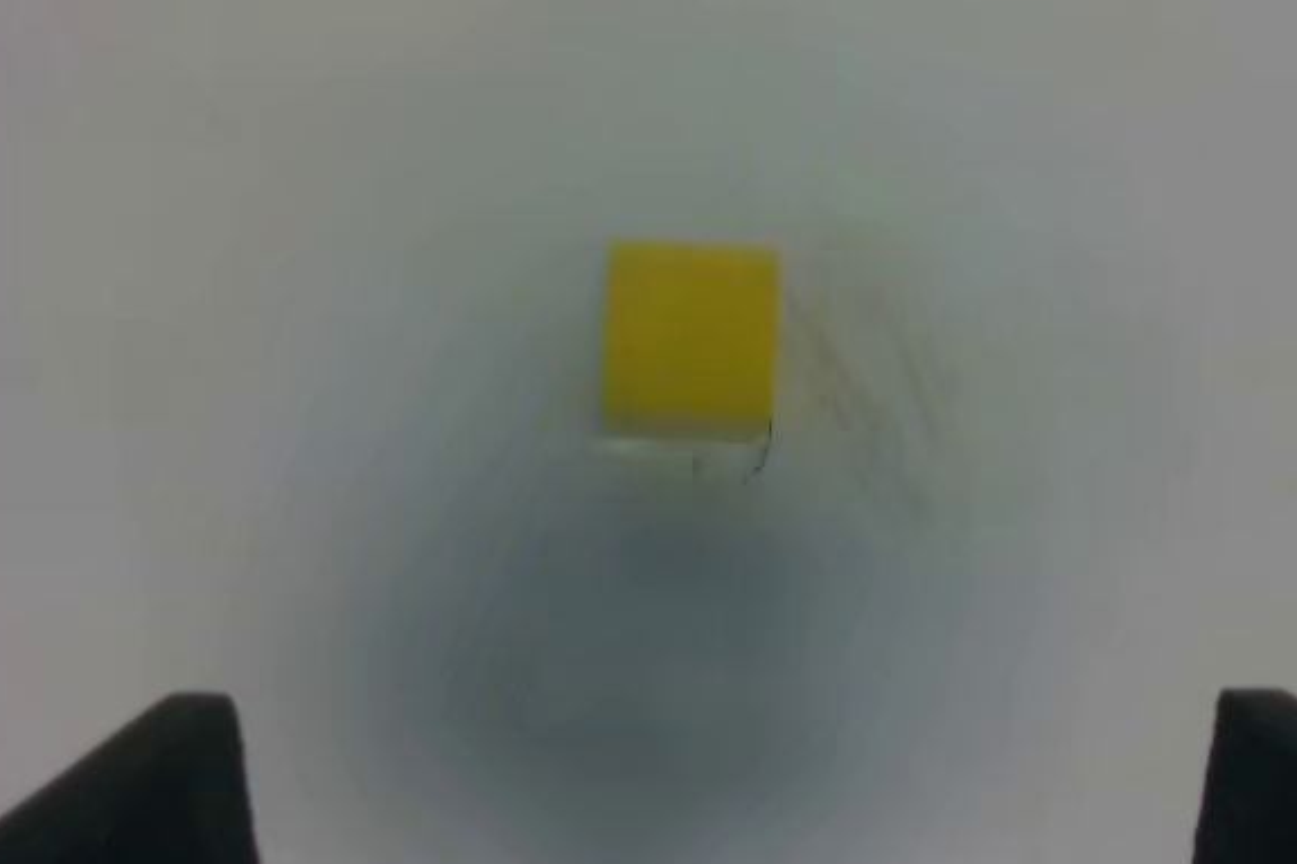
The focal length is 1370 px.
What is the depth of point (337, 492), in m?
0.345
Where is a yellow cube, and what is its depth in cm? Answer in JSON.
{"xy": [689, 337], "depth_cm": 31.9}
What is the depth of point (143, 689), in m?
0.334
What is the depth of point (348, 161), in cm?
36.1
